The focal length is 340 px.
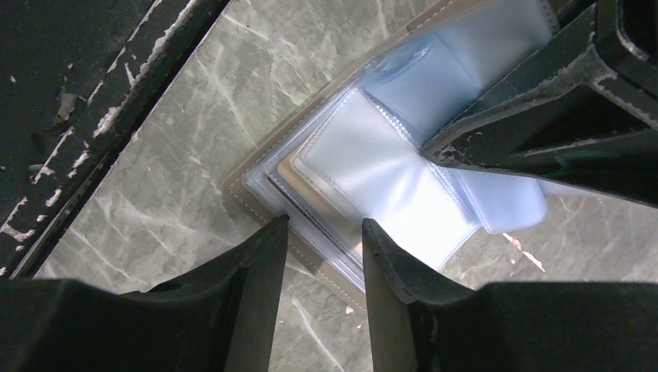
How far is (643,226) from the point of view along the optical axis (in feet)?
0.656

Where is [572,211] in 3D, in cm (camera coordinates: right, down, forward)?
(13.6, 1.4, 18.6)

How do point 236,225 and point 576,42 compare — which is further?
point 236,225

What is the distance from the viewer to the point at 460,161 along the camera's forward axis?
0.132 m

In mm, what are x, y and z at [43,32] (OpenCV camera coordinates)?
(-98, -53, 117)

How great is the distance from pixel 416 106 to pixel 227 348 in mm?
104

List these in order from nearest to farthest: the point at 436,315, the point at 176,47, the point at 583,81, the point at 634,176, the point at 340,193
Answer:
the point at 436,315 < the point at 583,81 < the point at 634,176 < the point at 176,47 < the point at 340,193

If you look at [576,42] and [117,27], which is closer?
[576,42]

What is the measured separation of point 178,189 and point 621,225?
0.244m

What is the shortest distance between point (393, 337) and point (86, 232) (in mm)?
142

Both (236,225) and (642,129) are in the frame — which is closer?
(642,129)

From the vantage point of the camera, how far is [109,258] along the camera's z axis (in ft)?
0.500

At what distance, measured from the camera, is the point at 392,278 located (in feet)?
0.266

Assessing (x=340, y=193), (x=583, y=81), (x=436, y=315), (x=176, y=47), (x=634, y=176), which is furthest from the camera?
(x=340, y=193)

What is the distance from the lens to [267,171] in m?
0.144

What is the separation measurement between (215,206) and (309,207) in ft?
0.135

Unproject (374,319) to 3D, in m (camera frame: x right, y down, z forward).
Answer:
(0.013, 0.038, 0.095)

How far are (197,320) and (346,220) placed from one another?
0.106m

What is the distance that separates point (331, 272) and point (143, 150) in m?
0.103

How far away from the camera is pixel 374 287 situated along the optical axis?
0.100m

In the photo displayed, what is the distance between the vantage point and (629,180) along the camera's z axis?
101mm

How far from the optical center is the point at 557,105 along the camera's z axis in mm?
89

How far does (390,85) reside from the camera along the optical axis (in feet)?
0.415
